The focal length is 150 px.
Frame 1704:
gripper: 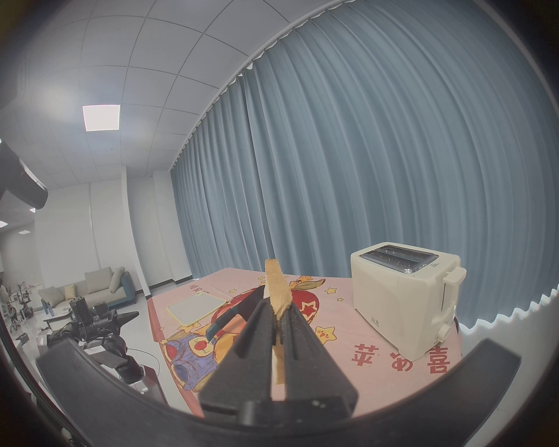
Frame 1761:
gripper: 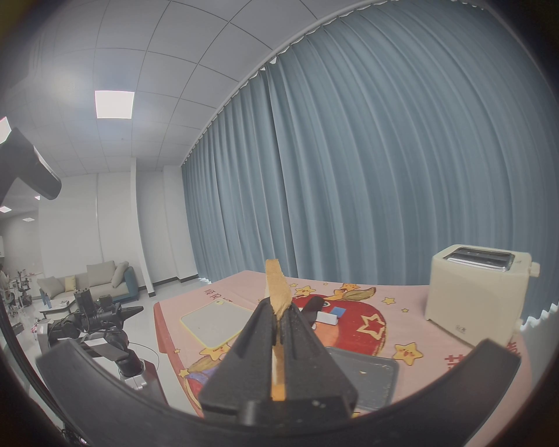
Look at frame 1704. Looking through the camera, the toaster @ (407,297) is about 0.170 metres away.
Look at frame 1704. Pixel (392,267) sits 0.221 metres from the camera.
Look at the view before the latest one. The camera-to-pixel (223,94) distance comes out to 1.562 metres.
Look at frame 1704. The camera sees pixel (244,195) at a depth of 1.510 metres.
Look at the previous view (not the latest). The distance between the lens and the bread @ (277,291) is 0.091 metres.
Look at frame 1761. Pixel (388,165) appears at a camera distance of 0.758 metres.
